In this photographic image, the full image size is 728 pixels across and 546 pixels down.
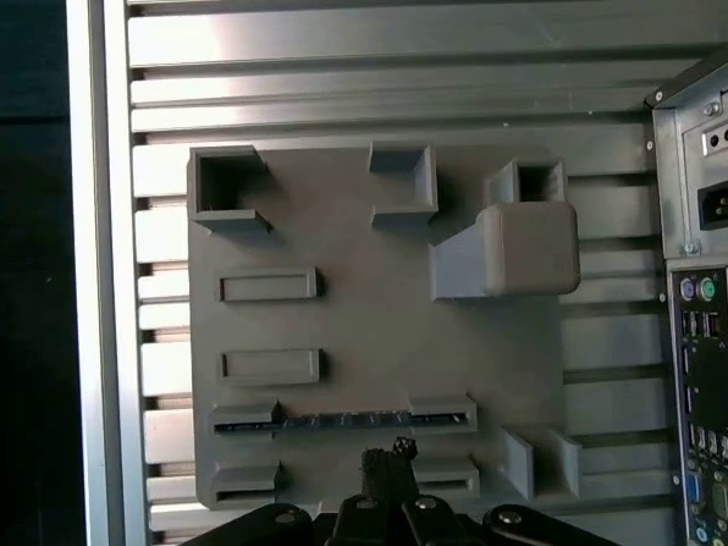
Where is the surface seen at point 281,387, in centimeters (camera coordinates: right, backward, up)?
(-4.8, -27.9, -6.7)

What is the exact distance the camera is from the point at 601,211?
0.984 feet

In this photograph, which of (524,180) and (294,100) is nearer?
(524,180)

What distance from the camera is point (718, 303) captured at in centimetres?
25.0

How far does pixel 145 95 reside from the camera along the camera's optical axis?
0.291m

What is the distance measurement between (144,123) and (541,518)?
0.290 metres

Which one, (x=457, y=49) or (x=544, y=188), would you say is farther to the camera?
(x=457, y=49)

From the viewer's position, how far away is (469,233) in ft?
0.596

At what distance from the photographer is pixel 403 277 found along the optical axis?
0.936 feet

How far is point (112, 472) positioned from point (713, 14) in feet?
1.525

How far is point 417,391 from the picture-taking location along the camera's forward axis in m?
0.283

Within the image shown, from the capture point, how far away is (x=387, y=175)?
0.288m

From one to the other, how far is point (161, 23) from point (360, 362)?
0.238m

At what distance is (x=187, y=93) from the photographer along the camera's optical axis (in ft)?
0.958

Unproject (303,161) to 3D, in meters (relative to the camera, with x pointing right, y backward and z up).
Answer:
(-0.036, -0.287, 0.066)

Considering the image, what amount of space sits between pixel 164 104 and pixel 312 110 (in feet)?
0.295
